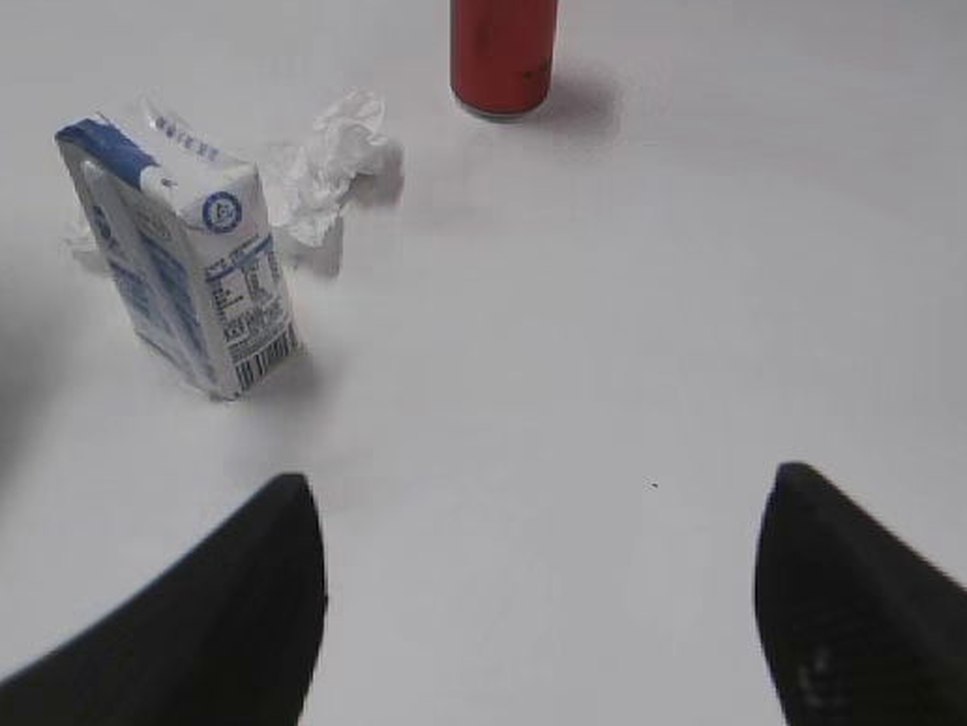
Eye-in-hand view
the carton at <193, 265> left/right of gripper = left
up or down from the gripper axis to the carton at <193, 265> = down
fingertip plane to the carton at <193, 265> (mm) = 197
